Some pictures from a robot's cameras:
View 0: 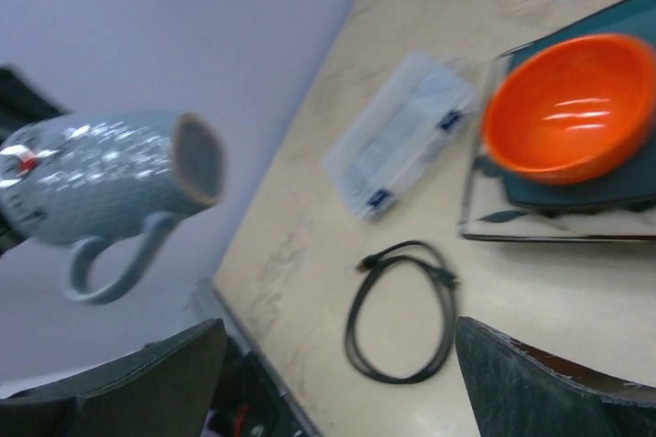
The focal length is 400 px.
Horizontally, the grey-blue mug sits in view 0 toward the left.
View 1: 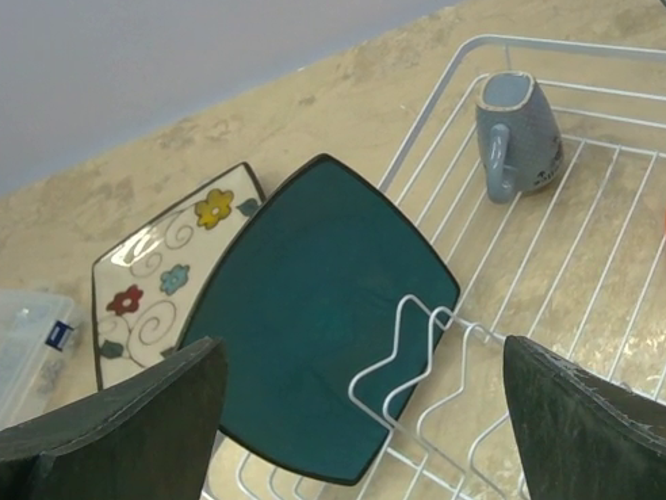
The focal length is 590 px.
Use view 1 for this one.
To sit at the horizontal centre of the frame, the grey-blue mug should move left.
